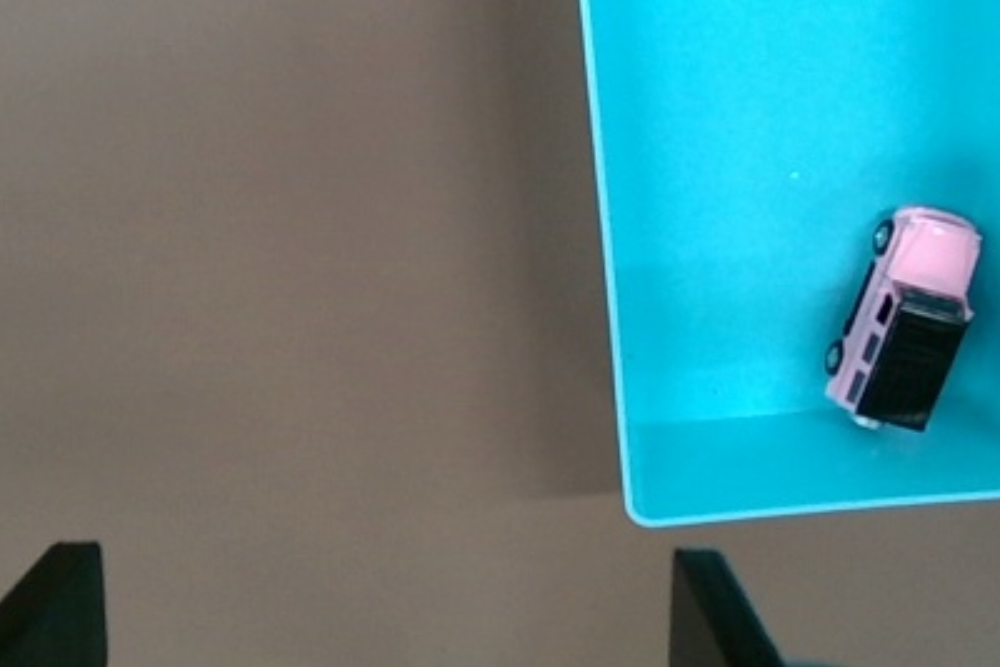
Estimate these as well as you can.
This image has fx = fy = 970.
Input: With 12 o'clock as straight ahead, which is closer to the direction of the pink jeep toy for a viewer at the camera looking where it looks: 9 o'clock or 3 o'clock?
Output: 3 o'clock.
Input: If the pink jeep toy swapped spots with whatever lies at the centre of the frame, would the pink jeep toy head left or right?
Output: Left.
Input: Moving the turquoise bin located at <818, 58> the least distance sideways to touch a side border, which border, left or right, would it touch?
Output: Right.
